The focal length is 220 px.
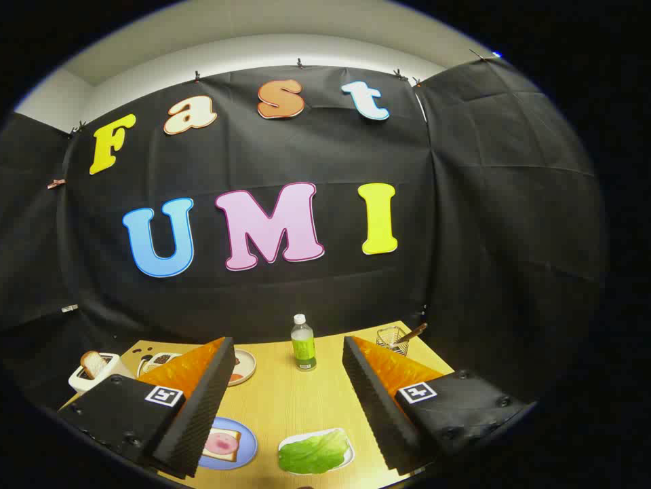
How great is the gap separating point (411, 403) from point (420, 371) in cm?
3.6

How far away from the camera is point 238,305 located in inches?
29.91

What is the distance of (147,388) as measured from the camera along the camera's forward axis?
0.156ft

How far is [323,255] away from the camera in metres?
0.82

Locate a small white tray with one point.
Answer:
[350, 450]

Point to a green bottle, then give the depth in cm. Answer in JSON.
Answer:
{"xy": [303, 343], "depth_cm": 52.8}

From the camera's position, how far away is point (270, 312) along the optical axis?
789 millimetres

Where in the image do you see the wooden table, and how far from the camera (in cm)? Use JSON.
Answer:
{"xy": [291, 400], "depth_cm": 42.5}

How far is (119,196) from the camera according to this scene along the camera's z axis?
0.61 m

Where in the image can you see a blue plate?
(246, 445)

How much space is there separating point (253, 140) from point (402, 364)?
0.89 meters

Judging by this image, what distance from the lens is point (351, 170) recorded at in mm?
836

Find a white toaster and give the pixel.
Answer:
(94, 377)

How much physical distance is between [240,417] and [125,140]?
128.5 centimetres

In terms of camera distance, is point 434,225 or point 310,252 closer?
point 310,252

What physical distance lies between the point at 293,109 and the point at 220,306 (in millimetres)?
972

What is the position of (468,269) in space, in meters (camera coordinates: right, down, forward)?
(0.642, 0.114, 0.838)

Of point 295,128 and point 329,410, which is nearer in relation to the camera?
point 329,410

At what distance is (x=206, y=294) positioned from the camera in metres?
0.73

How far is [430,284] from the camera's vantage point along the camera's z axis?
3.224 ft

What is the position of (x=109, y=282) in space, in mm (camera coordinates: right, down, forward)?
(-935, 185, 615)

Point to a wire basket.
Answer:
(394,338)
